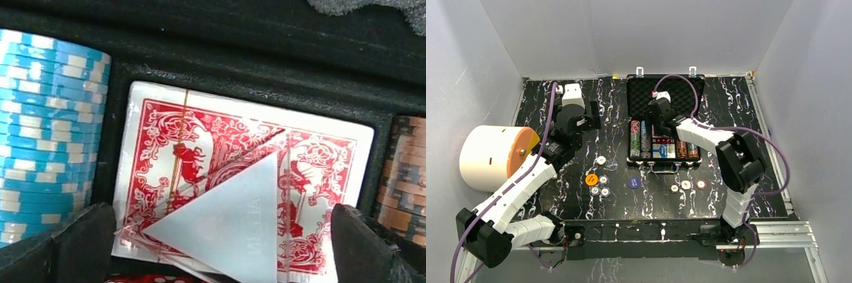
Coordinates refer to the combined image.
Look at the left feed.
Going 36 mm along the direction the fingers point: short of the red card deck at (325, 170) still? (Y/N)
N
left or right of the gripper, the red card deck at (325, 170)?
right
